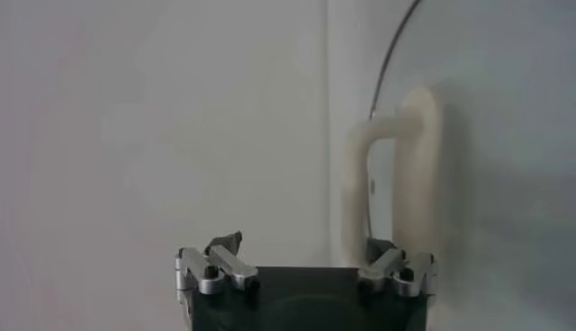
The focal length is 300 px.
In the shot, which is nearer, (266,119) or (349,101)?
(349,101)

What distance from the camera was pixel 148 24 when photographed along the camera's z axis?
49.7 centimetres

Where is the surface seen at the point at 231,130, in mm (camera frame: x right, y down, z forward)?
(-102, -63, 523)

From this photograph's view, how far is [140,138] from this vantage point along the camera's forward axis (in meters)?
0.523

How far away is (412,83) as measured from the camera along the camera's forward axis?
8.56 inches

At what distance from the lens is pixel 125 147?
0.525 metres

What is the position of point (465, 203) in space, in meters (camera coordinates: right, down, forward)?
(0.101, 0.021, 0.168)

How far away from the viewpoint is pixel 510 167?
0.137 metres

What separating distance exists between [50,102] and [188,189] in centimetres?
28.0

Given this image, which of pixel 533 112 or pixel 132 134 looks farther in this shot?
pixel 132 134

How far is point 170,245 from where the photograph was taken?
1.818ft

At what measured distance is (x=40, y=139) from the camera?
1.703ft

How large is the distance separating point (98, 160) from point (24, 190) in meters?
0.149

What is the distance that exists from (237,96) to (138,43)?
7.45 inches

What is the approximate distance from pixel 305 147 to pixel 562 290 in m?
0.427

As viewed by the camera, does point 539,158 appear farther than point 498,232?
No

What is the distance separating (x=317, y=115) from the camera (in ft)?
1.698

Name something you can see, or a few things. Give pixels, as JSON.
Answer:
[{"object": "handle", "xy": [418, 153]}]
